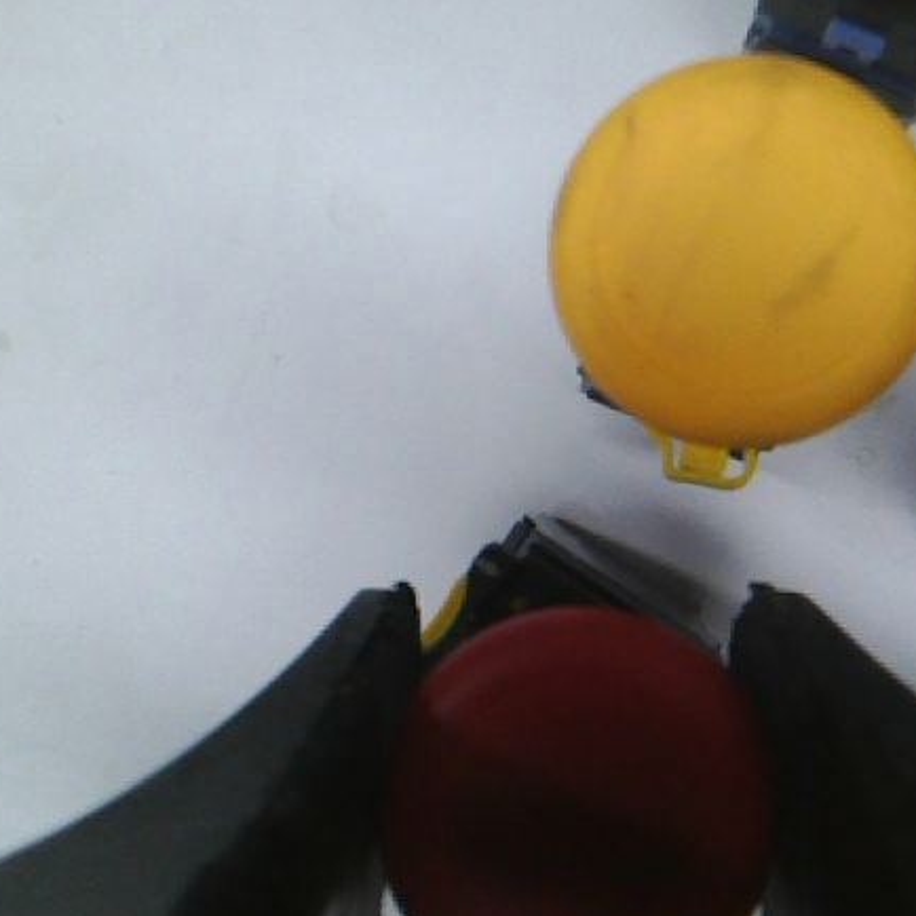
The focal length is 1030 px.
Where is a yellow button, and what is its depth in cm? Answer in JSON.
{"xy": [748, 222], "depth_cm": 9.9}
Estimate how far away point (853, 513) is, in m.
0.172
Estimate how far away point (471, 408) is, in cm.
17.6
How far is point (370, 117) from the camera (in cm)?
17.8
